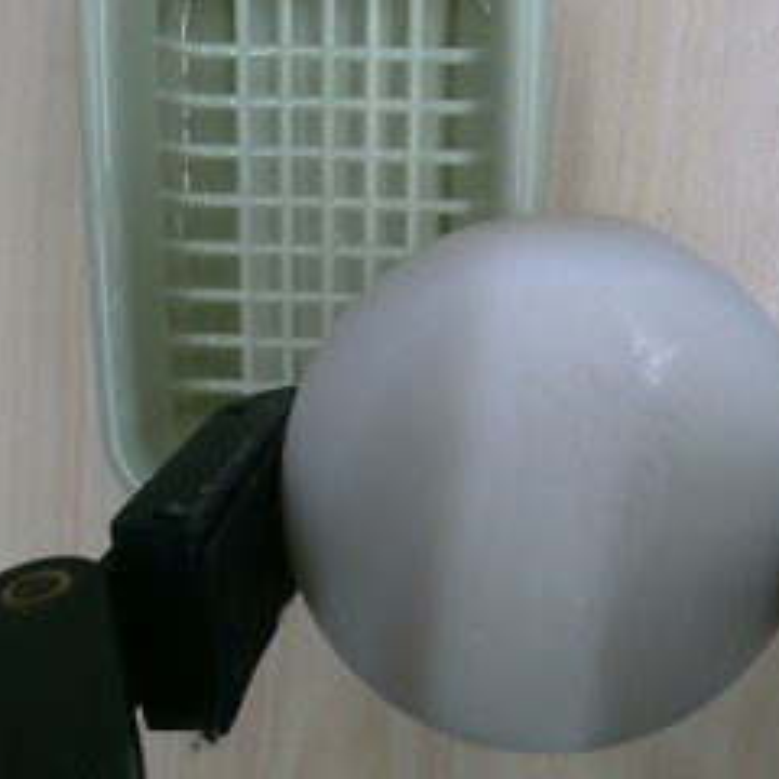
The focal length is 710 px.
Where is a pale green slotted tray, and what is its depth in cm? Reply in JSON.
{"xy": [316, 128], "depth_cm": 14.2}
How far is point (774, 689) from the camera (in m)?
0.178
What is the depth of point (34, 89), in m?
0.159
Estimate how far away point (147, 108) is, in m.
0.136
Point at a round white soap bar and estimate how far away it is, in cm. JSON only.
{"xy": [556, 478], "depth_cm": 7.3}
